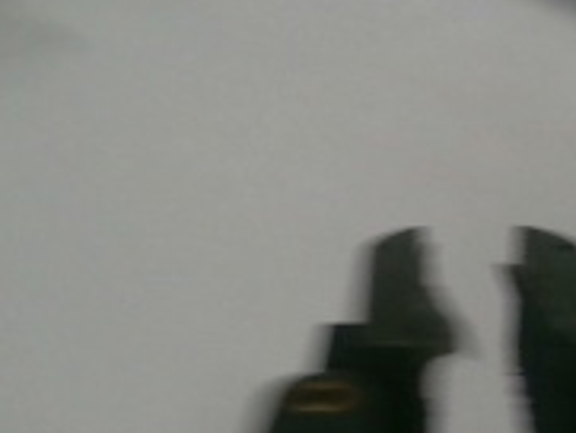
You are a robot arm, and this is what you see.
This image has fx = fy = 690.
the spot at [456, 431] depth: 0.166 m
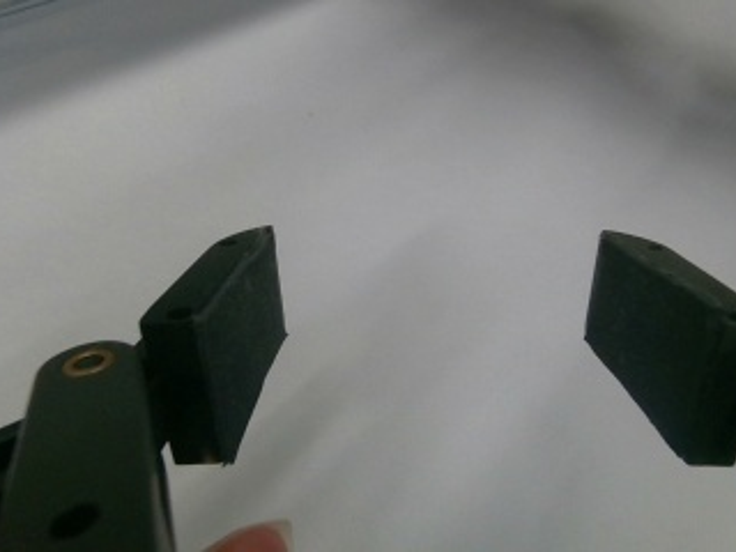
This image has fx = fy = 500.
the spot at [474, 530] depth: 0.132 m
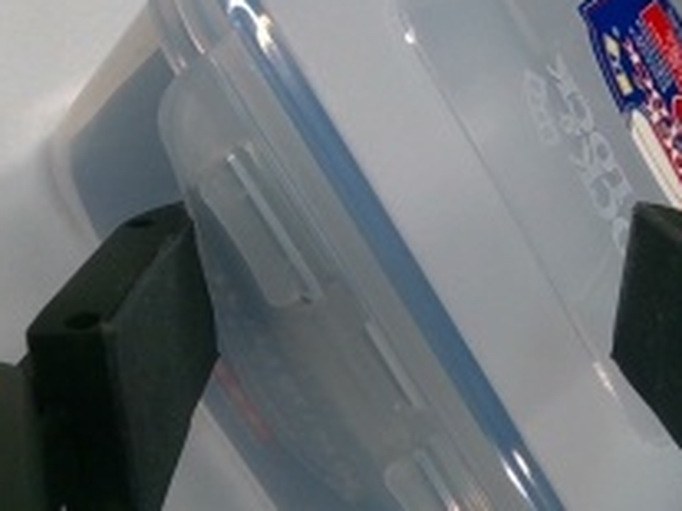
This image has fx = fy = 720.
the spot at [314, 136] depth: 0.073 m
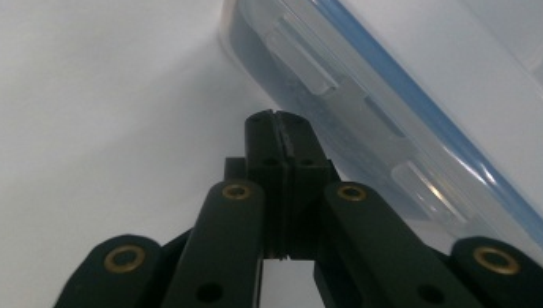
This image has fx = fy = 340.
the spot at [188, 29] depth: 0.159 m
